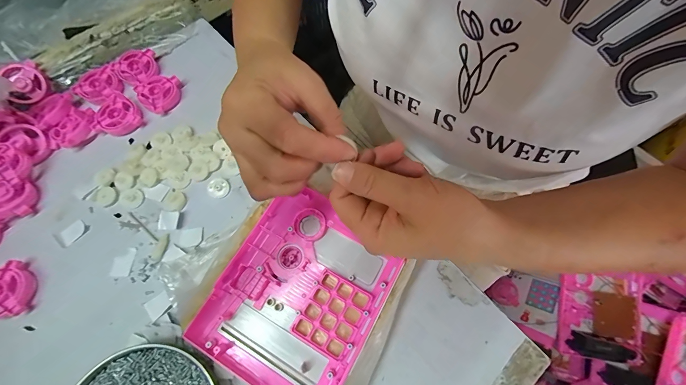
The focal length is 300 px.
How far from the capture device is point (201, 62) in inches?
16.24

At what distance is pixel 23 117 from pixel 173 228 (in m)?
0.234

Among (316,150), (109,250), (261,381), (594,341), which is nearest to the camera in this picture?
(316,150)

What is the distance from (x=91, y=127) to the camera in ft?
1.176

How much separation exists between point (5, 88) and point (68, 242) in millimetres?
186

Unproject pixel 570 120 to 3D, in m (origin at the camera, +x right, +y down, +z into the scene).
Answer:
(0.141, -0.044, 0.182)

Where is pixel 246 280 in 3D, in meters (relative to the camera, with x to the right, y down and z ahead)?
(-0.088, 0.080, 0.268)

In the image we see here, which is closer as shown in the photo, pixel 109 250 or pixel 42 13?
pixel 109 250

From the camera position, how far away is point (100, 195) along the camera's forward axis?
332 millimetres

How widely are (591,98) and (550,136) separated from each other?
0.032 meters

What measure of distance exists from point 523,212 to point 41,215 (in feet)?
1.574

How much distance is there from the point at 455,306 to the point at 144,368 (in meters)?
0.286

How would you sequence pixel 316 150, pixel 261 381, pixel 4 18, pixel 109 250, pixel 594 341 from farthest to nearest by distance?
pixel 594 341, pixel 4 18, pixel 109 250, pixel 261 381, pixel 316 150

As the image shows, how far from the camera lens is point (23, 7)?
1.269ft

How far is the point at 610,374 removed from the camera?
0.516 metres

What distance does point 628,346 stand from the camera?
0.511m

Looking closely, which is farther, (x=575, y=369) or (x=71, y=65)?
(x=575, y=369)

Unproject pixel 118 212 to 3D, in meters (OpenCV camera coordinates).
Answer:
(-0.250, 0.022, 0.329)

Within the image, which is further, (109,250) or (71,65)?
(71,65)

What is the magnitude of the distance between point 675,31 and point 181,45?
19.58 inches

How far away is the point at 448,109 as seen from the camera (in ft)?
0.731

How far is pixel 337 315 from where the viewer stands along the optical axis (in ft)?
0.829

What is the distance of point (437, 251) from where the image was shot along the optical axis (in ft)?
0.615
